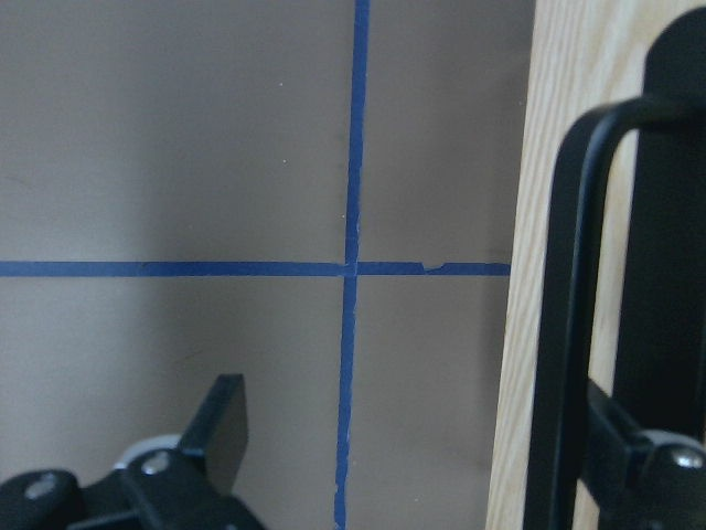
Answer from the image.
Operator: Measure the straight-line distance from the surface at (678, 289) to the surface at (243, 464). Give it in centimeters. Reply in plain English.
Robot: Straight-line distance, the surface at (678, 289) to the surface at (243, 464): 32.9 cm.
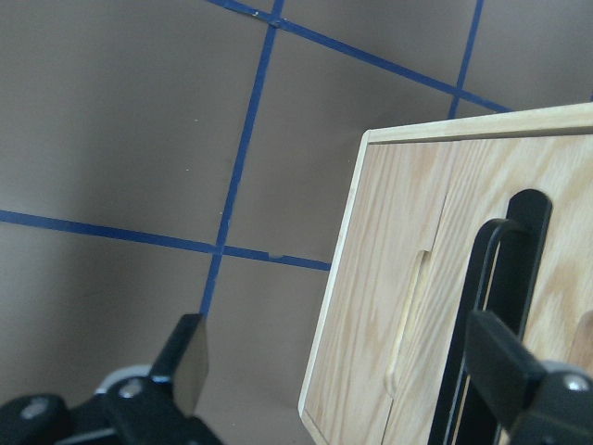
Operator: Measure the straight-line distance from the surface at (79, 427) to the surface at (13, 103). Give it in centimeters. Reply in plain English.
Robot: Straight-line distance, the surface at (79, 427) to the surface at (13, 103): 36.2 cm.
